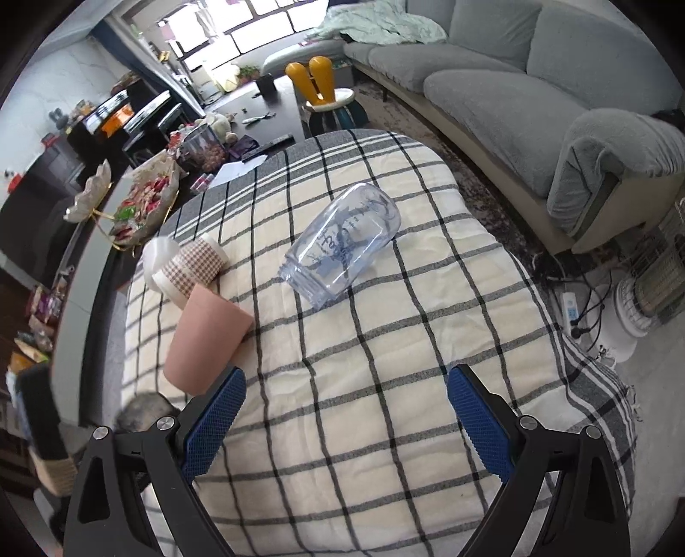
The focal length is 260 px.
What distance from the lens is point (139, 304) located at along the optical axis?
360mm

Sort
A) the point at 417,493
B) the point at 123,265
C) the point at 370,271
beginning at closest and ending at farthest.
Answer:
the point at 417,493
the point at 370,271
the point at 123,265

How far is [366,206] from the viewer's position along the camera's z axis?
231mm

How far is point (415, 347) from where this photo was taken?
0.229 meters

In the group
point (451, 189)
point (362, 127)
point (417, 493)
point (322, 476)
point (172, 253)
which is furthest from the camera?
point (362, 127)

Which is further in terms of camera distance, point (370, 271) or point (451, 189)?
point (451, 189)

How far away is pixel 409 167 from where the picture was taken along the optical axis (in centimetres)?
33.2

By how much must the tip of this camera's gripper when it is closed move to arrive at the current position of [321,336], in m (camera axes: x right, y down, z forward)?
(-0.025, 0.006, 0.128)

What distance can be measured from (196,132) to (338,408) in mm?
834

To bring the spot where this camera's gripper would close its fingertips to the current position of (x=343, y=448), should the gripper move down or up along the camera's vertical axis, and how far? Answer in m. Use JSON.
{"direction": "down", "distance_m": 0.099}

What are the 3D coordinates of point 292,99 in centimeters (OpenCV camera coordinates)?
(-21.8, -79.3, 84.4)

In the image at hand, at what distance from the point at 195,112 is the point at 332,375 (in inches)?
134.17

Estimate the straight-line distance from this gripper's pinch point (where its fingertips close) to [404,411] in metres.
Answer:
0.112

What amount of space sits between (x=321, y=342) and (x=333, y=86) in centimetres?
125.9

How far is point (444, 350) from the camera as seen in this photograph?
0.724ft

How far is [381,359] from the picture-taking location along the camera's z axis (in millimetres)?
232

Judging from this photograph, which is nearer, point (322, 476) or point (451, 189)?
point (322, 476)

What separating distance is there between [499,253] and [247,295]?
0.956ft

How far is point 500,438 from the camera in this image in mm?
63

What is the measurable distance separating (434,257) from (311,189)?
0.205 meters

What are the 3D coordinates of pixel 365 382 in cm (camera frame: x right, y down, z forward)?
(1.8, 7.9, 22.6)

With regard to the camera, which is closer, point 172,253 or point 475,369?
point 475,369

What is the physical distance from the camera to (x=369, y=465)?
7.53 inches

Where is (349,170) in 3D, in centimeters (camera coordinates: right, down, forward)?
(0.4, -18.1, 35.7)

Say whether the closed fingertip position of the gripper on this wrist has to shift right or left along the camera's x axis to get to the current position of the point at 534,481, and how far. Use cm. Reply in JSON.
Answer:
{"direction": "right", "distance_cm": 4.6}

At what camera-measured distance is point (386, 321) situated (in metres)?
0.246
